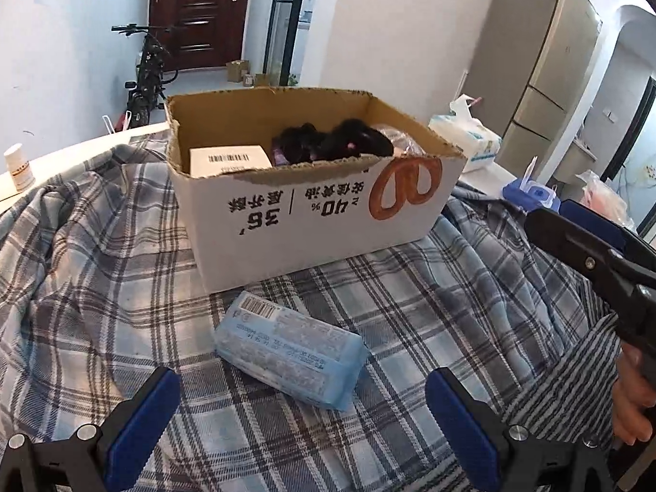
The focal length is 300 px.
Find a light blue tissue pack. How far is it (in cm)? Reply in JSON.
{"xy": [290, 348], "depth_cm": 14.9}
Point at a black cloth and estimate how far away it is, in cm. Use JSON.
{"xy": [333, 139], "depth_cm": 19.1}
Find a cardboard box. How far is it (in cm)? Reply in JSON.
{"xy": [313, 228], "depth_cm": 18.9}
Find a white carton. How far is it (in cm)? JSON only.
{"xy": [227, 160], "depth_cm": 16.8}
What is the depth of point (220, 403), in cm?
15.5
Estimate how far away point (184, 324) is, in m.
0.181
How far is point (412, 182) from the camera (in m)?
0.191
